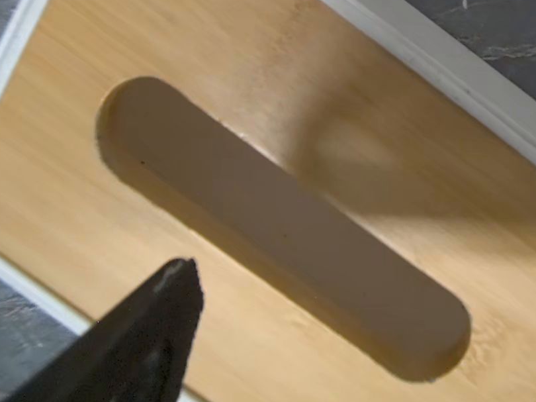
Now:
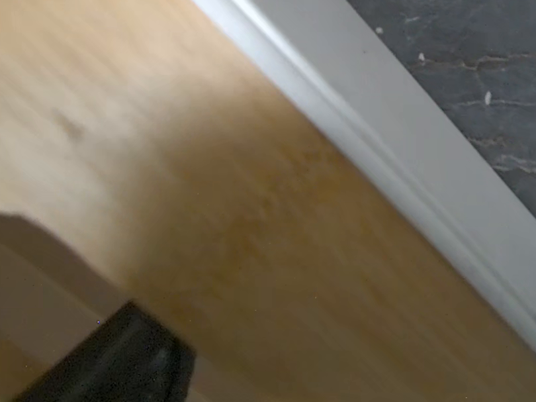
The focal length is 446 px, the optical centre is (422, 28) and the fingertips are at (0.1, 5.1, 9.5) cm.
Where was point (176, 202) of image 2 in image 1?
[230, 52]
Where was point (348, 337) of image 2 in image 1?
[349, 125]
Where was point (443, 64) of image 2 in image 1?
out of view
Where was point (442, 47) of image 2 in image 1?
out of view
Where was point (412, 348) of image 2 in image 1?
[392, 127]
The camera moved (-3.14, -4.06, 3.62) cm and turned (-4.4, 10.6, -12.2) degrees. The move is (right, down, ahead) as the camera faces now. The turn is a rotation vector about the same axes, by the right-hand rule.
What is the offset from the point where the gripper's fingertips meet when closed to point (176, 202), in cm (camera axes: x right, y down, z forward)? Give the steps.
In image 1: (230, 52)
Lens distortion: small
Corrected for the turn = (230, 52) rotated by (4.4, -10.6, 12.2) degrees = (125, -36)
Parallax in y = -36 − 202 = -238 px
Pixels from centre = -36 − 28 = -64 px
Depth = (focal length × move down − pixels from centre × move ahead) ÷ parallax = (446 × (-4.06) − (-64) × 3.62) ÷ (-238) = (-1810.76 − (-231.68)) ÷ (-238) = -1579.08 ÷ (-238) = 6.6 cm
Right of the camera ≈ -3.7 cm
Down from the camera ≈ 2.4 cm
From the fingertips = (right, down, depth) − fingertips = (-3.7, 2.4, 6.6) − (0.1, 5.1, 9.5) = (-3.8, -2.7, -2.9) cm
Between the fingers? no
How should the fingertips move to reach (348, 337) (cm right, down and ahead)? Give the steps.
In image 1: (349, 125)
Lens distortion: small
Corrected for the turn = (349, 125) rotated by (4.4, -10.6, 12.2) degrees = (246, 67)
Parallax in y = 67 − 337 = -270 px
Pixels from centre = 67 − 28 = 39 px
Depth = (focal length × move down − pixels from centre × move ahead) ÷ parallax = (446 × (-4.06) − 39 × 3.62) ÷ (-270) = (-1810.76 − 141.18) ÷ (-270) = -1951.94 ÷ (-270) = 7.2 cm
Right of the camera ≈ -1.2 cm
Down from the camera ≈ 4.7 cm
From the fingertips = (right, down, depth) − fingertips = (-1.2, 4.7, 7.2) − (0.1, 5.1, 9.5) = (-1.3, -0.4, -2.3) cm
Between the fingers? maybe
